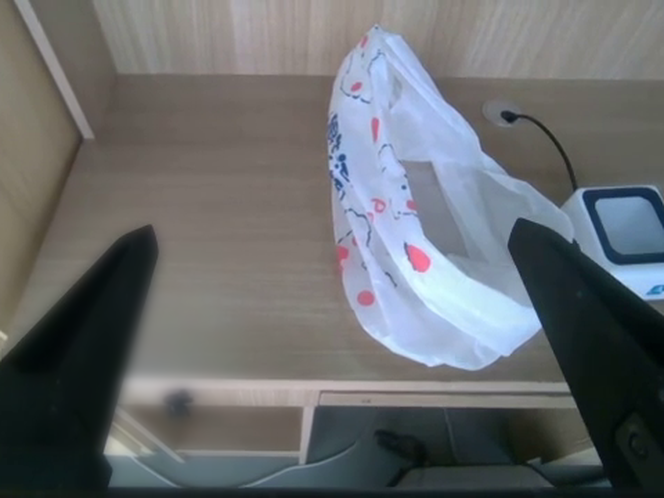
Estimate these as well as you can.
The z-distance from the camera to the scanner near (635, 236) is 44.7 centimeters.
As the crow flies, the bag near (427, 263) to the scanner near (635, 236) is 22.1 centimeters.
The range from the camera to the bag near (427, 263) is 36.0 centimeters.
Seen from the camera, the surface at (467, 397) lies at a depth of 47.0 centimeters.
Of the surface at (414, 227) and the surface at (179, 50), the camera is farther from the surface at (179, 50).
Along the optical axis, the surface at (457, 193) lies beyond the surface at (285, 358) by 11.7 centimeters.
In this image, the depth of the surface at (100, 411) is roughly 8.9 centimeters.
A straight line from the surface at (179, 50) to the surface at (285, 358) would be 42.7 centimeters long.
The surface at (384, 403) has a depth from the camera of 50.8 centimeters.
